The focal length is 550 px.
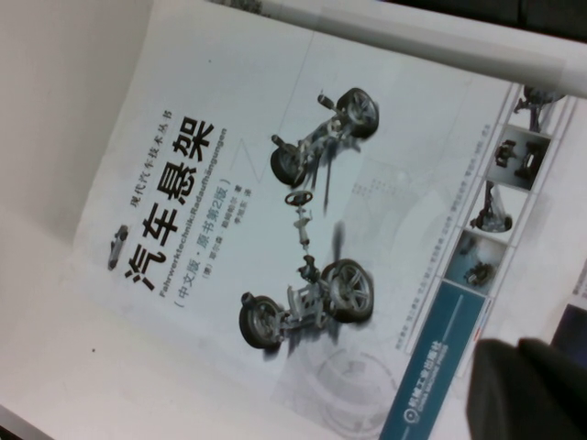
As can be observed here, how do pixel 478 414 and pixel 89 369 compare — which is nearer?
pixel 478 414

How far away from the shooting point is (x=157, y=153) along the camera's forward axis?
13.07 inches

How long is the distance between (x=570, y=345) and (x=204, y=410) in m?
0.233

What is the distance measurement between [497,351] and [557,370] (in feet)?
0.037

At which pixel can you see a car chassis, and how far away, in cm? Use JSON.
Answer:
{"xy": [300, 226], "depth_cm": 29.7}

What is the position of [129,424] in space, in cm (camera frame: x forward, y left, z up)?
(40.3, 11.6, -13.8)

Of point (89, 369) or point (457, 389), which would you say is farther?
point (89, 369)

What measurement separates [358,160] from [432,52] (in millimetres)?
66

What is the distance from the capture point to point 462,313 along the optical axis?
267mm

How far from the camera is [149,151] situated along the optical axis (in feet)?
1.096

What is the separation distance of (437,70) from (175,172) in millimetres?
155

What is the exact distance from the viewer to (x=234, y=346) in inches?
12.14

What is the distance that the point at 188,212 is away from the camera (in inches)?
12.66

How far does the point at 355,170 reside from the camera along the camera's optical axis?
0.946 feet

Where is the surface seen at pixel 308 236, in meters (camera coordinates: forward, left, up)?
(0.295, -0.009, -0.002)

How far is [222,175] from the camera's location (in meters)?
0.315

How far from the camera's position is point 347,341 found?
286mm

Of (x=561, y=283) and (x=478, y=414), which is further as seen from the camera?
(x=561, y=283)
